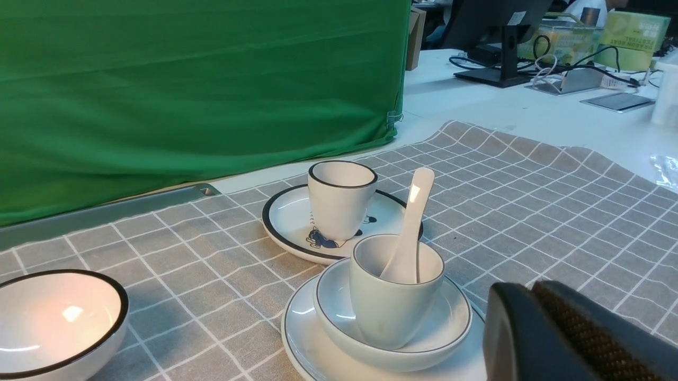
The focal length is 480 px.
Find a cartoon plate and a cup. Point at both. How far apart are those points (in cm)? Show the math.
Cartoon plate: at (290, 229), depth ≈ 55.6 cm
Cup: at (342, 180), depth ≈ 54.1 cm
Difference across the image ≈ 8.3 cm
Depth difference = 55.6 - 54.1 = 1.5 cm
Total distance = √(difference across the image² + depth difference²) = √(8.3² + 1.5²) = 8.4 cm
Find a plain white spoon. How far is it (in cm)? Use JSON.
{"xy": [401, 270], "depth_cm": 38.8}
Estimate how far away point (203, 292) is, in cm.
45.7
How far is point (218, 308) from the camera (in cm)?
43.9
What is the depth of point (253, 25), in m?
0.65
